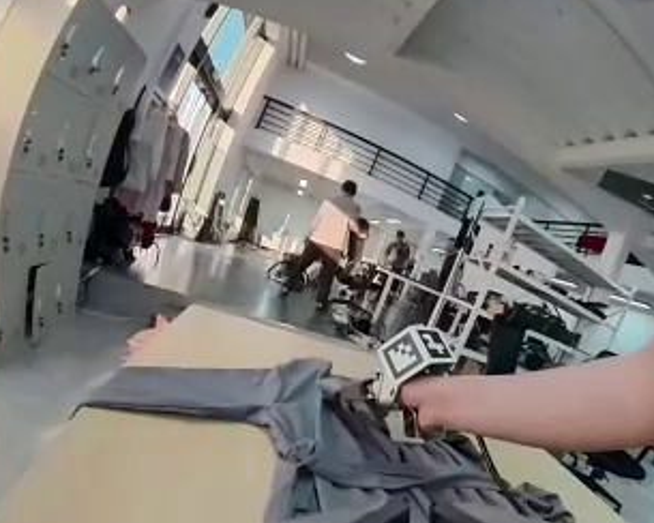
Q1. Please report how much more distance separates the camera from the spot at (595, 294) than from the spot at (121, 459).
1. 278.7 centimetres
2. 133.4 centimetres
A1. 1

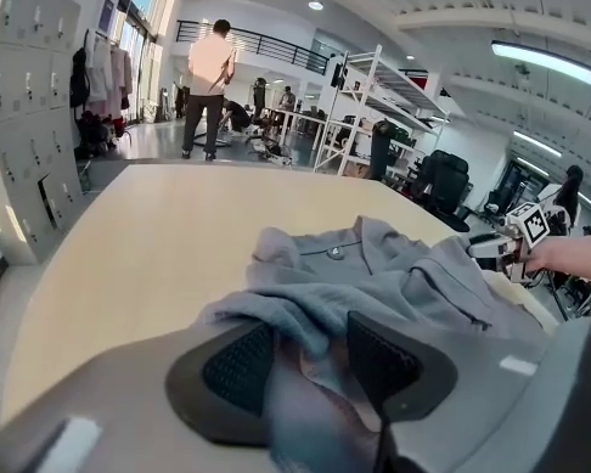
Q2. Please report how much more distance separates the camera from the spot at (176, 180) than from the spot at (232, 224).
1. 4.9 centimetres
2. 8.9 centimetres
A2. 2

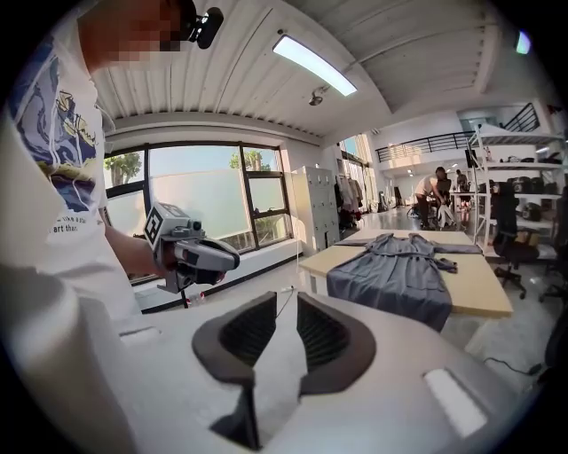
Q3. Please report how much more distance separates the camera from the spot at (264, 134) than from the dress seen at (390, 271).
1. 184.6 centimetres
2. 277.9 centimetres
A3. 1

